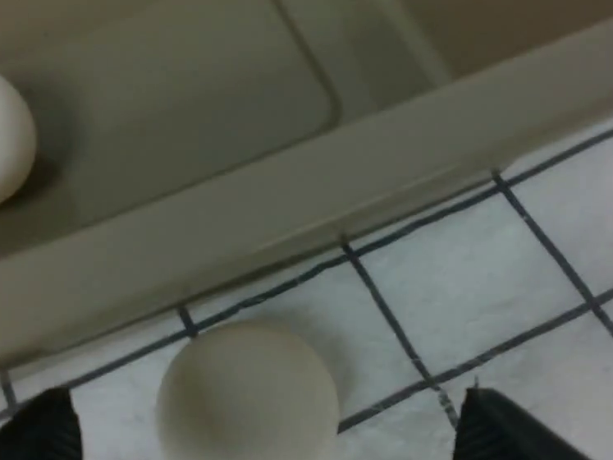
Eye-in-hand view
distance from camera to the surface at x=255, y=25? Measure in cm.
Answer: roughly 24cm
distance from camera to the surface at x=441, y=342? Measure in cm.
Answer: roughly 19cm
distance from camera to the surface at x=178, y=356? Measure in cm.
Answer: roughly 18cm
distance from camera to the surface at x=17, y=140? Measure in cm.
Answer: roughly 18cm
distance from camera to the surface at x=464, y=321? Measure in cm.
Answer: roughly 19cm
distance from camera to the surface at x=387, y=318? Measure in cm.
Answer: roughly 19cm
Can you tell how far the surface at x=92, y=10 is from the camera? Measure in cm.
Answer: roughly 24cm
